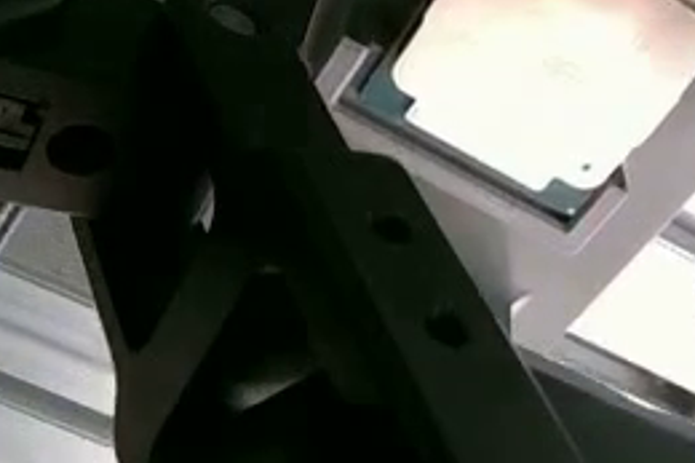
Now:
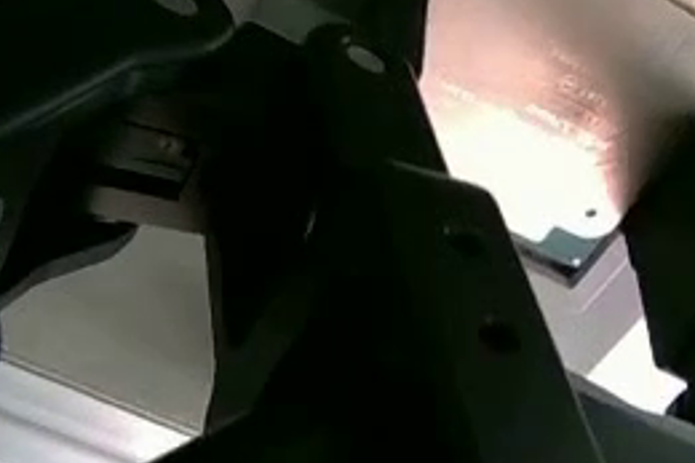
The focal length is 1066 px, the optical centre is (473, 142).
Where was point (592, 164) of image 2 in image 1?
[590, 125]
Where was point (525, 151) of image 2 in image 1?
[528, 114]
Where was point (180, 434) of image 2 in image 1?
hidden
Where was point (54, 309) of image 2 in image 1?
hidden
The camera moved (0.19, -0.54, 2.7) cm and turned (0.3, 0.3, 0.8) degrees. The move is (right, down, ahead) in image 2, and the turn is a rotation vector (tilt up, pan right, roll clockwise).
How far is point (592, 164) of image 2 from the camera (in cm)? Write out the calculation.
Match in image 1: (590, 125)
Lens distortion: small
With the camera's turn undone = (590, 125) rotated by (-0.3, -0.3, -0.8) degrees = (584, 129)
Parallax in y = 129 - 164 = -35 px
Pixels from centre = 129 - 142 = -13 px
Depth = (focal length * move down - pixels from centre * move ahead) / parallax = (1066 * (-0.54) - (-13) * 2.7) / (-35) = (-575.64 - (-35.1)) / (-35) = -540.54 / (-35) = 15.4 cm
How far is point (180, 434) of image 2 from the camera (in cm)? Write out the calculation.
Match in image 1: hidden, so can't triangulate
Depth by eye ≈ 21.4 cm
